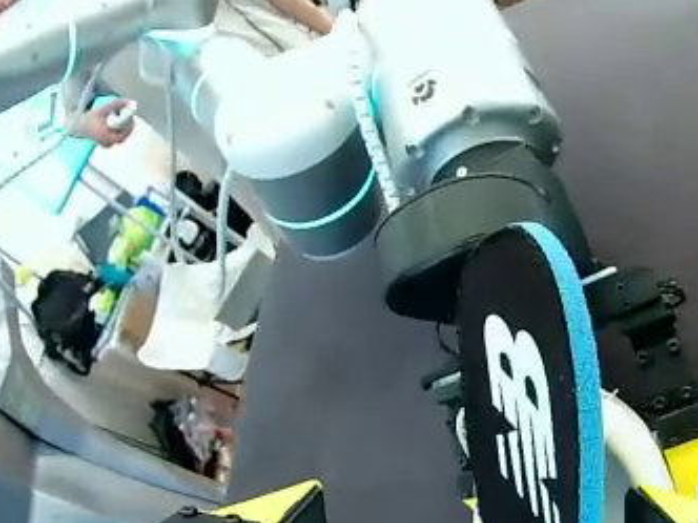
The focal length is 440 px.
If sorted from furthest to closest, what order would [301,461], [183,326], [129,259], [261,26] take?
[129,259], [183,326], [261,26], [301,461]

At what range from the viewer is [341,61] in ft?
0.89

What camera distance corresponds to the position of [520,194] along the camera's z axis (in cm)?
14.7

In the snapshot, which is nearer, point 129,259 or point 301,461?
point 301,461

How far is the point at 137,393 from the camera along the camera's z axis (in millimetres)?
1996

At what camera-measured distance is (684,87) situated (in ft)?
0.90

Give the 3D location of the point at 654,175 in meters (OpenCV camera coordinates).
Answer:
(0.208, -0.070, 0.254)

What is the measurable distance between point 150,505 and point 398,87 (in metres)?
0.71

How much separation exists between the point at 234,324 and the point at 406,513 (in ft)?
4.60

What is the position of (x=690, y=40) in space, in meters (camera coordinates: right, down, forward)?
(0.304, -0.238, 0.299)

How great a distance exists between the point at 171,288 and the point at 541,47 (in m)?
1.59

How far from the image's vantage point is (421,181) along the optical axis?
0.746 feet

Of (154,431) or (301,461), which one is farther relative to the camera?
(154,431)

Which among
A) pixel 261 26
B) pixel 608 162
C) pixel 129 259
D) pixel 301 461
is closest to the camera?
pixel 608 162

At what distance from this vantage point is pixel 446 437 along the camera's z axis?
10.43 inches

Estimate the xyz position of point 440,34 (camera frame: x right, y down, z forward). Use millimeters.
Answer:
(43, -132, 228)

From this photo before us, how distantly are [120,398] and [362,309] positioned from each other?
205.5cm

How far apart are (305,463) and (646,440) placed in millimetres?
295

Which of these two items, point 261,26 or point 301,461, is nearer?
point 301,461

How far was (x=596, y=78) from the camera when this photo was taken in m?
0.36

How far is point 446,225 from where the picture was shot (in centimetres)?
14.6

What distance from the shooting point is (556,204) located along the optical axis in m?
0.16

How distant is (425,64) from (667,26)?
334 millimetres
